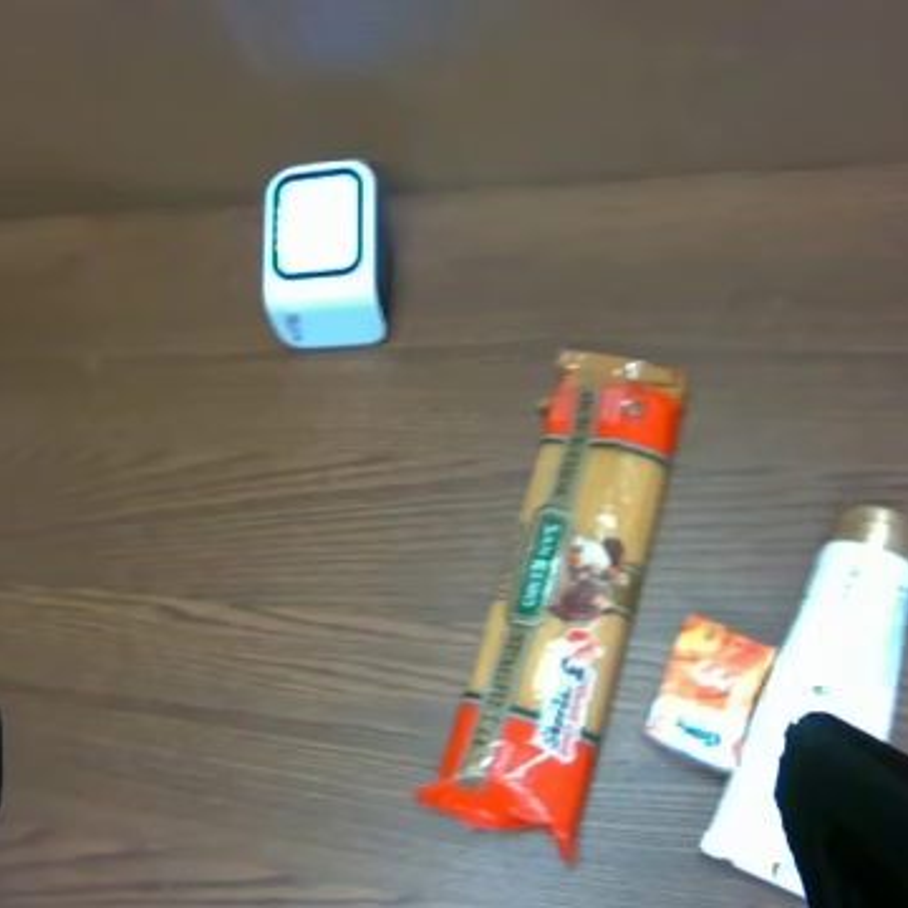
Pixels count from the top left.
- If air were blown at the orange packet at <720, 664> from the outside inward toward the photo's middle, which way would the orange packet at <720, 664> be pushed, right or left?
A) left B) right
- A
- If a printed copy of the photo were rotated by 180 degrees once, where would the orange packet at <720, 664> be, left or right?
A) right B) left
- B
